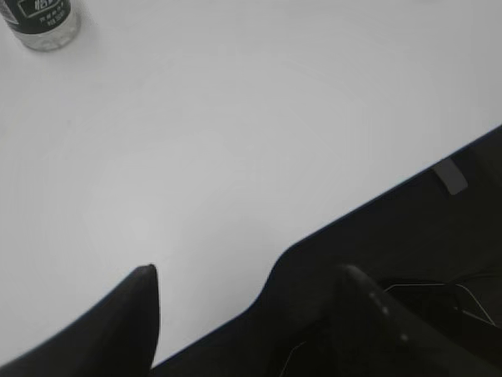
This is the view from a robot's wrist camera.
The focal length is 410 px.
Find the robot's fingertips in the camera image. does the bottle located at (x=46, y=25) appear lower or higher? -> higher
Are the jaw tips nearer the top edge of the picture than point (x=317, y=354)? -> yes
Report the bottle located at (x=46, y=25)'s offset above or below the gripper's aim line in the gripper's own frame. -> 0.077m up
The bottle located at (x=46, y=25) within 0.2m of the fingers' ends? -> no
